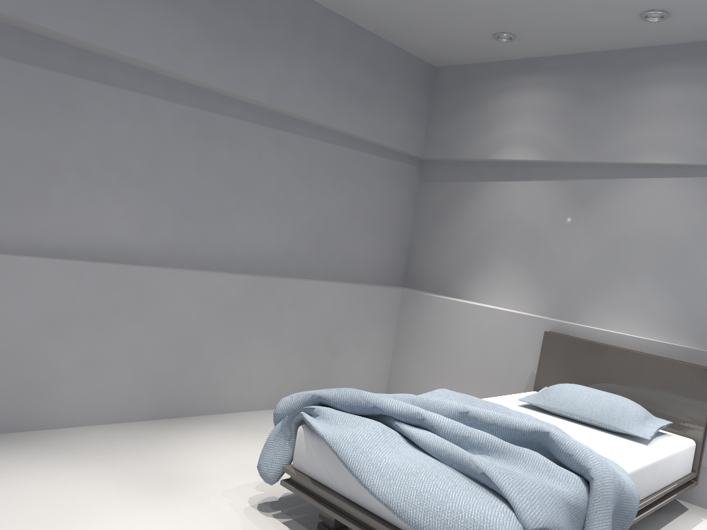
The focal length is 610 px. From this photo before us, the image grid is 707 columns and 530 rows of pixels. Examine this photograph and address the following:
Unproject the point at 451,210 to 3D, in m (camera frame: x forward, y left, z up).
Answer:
(4.98, -0.80, 0.45)

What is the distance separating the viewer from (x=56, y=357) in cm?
321

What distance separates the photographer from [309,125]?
431 cm

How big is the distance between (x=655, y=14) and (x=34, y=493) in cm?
397

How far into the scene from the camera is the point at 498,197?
15.4 feet

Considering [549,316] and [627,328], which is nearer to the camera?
[627,328]

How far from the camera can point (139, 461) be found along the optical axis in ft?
9.85

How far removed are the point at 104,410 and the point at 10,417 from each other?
1.56ft

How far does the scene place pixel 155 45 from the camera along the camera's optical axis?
3286 millimetres

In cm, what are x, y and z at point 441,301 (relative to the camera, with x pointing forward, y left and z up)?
(469, -67, -28)

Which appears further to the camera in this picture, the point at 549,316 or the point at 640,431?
the point at 549,316

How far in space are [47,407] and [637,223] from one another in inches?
144

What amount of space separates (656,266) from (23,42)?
3.78 meters

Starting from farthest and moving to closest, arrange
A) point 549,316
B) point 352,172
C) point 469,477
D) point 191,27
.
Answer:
1. point 352,172
2. point 549,316
3. point 191,27
4. point 469,477

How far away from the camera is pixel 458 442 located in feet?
7.95

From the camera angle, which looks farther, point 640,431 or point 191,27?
point 191,27

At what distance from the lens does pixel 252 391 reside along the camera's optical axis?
4067 mm

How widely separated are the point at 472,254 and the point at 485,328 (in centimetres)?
65

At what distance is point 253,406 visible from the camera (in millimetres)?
4088

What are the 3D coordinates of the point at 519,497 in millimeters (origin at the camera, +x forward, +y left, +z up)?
(1987, -539, -756)

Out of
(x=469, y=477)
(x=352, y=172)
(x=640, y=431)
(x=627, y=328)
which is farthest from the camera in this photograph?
(x=352, y=172)

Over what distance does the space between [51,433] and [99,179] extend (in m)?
1.36

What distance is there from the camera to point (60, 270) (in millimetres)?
3162
